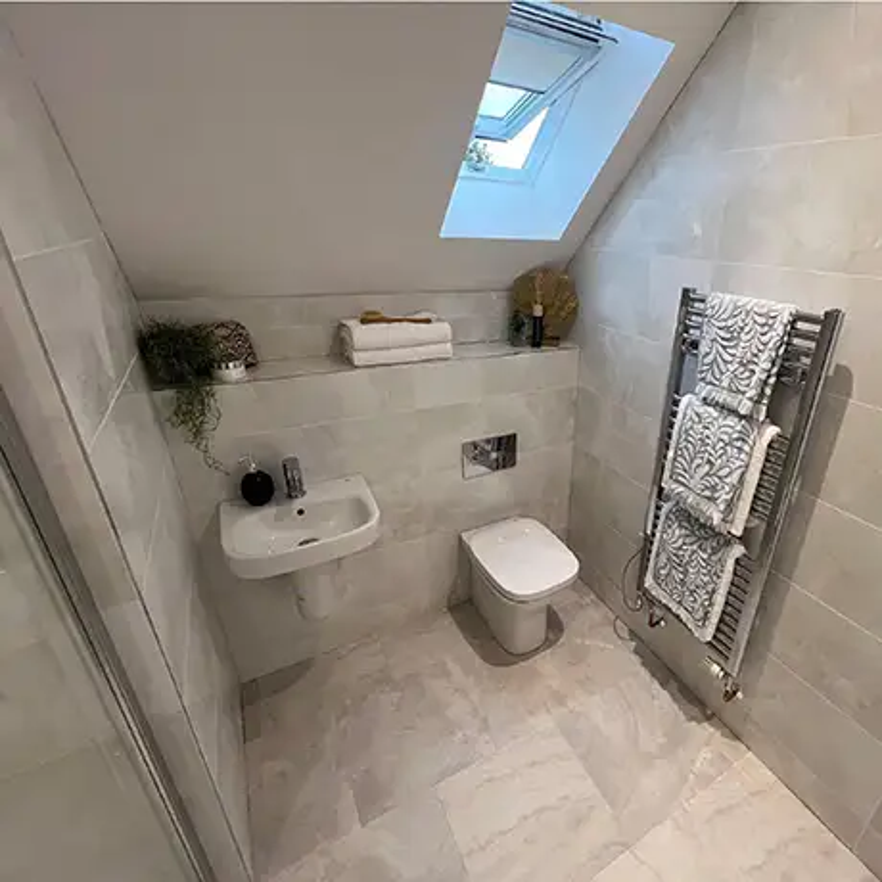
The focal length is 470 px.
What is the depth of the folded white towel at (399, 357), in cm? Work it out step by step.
Edges: (346, 358), (453, 352)
True size ≈ 37.6 cm
Size in pixels = √((453 − 346)² + (358 − 352)²) = 107 px
Distance = focal length × true size ÷ size in pixels = 470 × 37.6 ÷ 107 = 165.2 cm
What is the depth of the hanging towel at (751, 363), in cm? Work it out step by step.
Edges: (754, 298), (722, 408)
True size ≈ 29.5 cm
Size in pixels = √((754 − 722)² + (408 − 298)²) = 115 px
Distance = focal length × true size ÷ size in pixels = 470 × 29.5 ÷ 115 = 120.6 cm
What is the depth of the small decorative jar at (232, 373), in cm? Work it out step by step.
Edges: (216, 373), (247, 373)
True size ≈ 9.9 cm
Size in pixels = 247 − 216 = 31 px
Distance = focal length × true size ÷ size in pixels = 470 × 9.9 ÷ 31 = 150.1 cm
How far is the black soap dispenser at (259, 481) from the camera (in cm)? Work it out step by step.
Edges: (250, 456), (250, 506)
True size ≈ 16.5 cm
Size in pixels = 506 − 456 = 50 px
Distance = focal length × true size ÷ size in pixels = 470 × 16.5 ÷ 50 = 155.1 cm
